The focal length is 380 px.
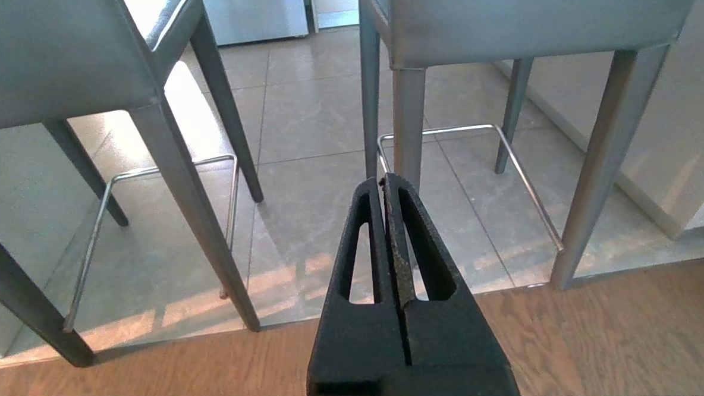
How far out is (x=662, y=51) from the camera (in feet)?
1.643

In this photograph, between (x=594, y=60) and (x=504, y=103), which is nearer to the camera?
(x=594, y=60)

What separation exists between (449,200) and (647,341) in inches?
20.67

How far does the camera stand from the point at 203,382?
731mm

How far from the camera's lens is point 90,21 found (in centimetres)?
39.2

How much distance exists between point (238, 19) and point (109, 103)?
1743 millimetres

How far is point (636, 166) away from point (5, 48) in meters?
1.149

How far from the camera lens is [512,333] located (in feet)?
2.490

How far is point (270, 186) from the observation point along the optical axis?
115.9 cm

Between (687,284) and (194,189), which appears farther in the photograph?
(687,284)

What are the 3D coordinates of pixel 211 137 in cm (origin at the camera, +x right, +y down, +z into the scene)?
(-50.9, -21.8, 139.1)

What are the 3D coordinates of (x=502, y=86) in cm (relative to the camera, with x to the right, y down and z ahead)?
(60.2, -44.7, 152.9)

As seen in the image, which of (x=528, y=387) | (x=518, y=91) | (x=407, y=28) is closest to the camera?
(x=407, y=28)

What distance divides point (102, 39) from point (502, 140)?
0.896 meters

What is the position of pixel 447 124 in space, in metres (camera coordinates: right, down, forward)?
(0.336, -0.258, 1.349)

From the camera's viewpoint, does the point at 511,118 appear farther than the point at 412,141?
Yes

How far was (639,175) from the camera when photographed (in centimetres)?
88.9

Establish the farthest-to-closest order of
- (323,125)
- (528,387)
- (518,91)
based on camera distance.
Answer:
1. (323,125)
2. (518,91)
3. (528,387)

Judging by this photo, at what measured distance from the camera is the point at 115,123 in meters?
1.506

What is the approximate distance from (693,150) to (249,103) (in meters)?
1.394

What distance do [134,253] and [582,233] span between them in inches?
40.82

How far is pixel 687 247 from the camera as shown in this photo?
876 millimetres

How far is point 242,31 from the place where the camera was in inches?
79.24
